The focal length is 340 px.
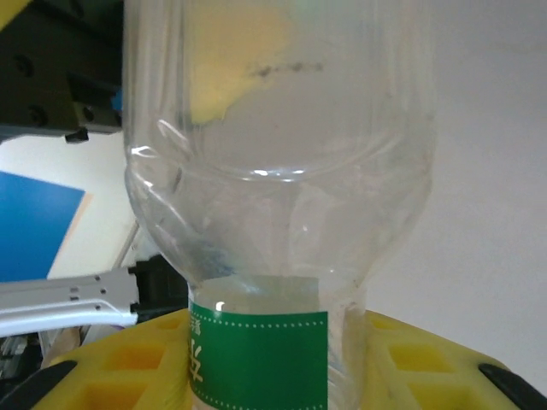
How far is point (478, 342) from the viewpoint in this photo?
1.002 feet

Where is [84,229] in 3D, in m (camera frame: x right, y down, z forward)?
(-0.376, 0.049, 0.668)

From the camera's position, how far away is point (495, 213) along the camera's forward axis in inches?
12.53

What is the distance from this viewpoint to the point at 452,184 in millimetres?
348

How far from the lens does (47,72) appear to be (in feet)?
0.374

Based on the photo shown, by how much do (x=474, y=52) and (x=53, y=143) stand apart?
625 millimetres

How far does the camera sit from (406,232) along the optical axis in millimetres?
360

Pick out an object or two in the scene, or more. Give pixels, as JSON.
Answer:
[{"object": "green label", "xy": [265, 360]}]

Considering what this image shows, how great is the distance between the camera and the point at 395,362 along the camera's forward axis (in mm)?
71

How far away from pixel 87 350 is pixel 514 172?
1.214 feet

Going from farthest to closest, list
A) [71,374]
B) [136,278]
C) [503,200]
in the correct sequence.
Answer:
[136,278], [503,200], [71,374]

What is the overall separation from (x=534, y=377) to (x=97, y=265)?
748mm

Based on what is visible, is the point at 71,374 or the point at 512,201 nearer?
the point at 71,374

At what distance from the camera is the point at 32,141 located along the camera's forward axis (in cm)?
53.8

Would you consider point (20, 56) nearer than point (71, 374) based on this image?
No

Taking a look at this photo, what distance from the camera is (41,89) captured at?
11.0cm

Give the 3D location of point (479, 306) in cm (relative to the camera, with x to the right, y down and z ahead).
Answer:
(19.3, 9.4, 31.1)

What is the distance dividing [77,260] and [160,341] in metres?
0.727
